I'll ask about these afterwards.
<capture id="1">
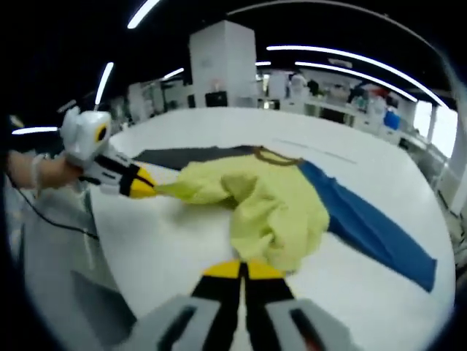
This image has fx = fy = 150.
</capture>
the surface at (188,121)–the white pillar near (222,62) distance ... 212 cm
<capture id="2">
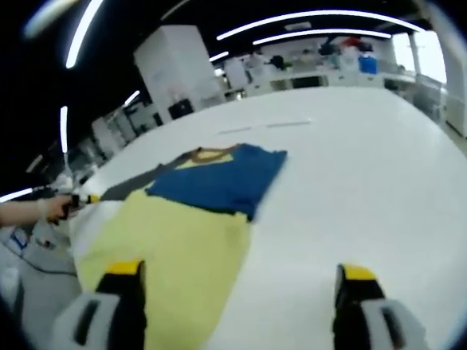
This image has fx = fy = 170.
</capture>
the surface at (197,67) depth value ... 257 cm
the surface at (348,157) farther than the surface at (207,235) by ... 3 cm
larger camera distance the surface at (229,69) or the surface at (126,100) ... the surface at (126,100)
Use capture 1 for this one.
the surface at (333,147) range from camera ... 46 cm
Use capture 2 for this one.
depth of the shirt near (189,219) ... 23 cm
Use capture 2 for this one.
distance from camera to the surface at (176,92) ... 253 cm
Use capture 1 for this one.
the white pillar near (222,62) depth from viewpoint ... 202 cm
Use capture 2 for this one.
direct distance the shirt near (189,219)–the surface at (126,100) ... 617 cm
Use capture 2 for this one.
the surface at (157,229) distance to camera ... 24 cm
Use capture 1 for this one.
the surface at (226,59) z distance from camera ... 196 cm
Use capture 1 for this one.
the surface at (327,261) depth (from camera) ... 16 cm
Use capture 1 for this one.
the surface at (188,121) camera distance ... 90 cm
